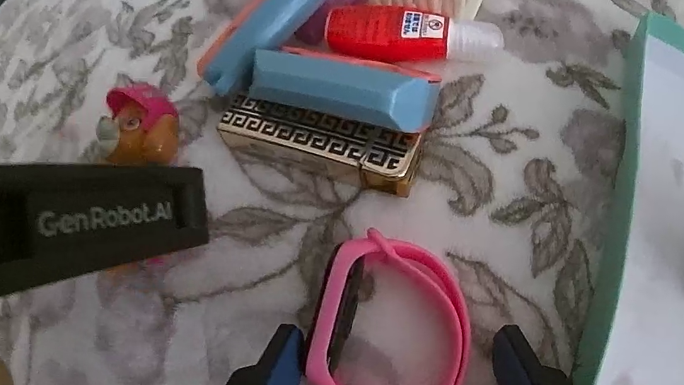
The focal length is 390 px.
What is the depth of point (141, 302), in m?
0.134
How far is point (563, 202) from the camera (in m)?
0.138
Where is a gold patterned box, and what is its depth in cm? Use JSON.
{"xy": [366, 156], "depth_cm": 13.1}
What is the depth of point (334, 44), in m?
0.152
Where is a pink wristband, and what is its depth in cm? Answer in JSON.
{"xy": [338, 301], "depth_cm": 11.3}
